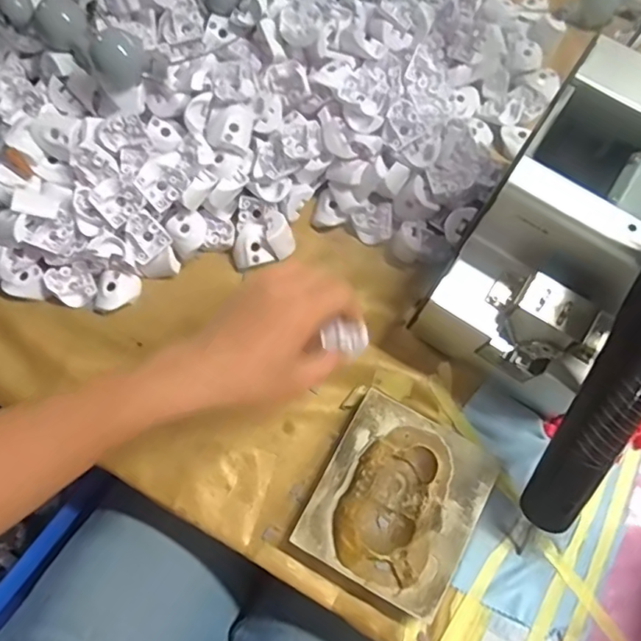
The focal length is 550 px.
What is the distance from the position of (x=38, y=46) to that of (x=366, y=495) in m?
0.416

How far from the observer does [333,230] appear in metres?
0.448

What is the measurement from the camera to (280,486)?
0.392 meters

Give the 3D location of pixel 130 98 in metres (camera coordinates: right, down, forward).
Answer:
(-0.138, -0.161, 0.396)

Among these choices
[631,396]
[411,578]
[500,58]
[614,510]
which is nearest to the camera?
[631,396]

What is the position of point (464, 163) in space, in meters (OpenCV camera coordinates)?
(0.113, -0.124, 0.430)

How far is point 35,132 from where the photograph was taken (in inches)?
15.59

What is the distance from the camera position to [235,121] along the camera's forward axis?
1.350 feet

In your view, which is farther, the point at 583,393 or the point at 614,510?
the point at 614,510

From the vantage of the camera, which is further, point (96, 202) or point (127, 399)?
point (96, 202)

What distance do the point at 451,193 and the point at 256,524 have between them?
28.0 centimetres

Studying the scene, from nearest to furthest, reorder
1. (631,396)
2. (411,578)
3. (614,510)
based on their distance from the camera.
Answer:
1. (631,396)
2. (411,578)
3. (614,510)

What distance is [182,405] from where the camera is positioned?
311 mm

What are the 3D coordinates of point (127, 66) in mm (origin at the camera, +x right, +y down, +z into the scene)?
(-137, -180, 386)

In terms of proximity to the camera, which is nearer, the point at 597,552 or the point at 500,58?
the point at 597,552

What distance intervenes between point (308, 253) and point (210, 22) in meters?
0.202

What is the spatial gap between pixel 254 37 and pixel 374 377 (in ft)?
0.955

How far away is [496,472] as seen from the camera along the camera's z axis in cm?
37.4

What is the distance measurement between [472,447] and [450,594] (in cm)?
10.0

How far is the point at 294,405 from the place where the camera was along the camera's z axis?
0.404 metres

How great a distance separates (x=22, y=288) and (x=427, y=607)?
367 millimetres

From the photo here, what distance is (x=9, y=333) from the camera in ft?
1.373

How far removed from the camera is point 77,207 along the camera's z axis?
39.6 cm
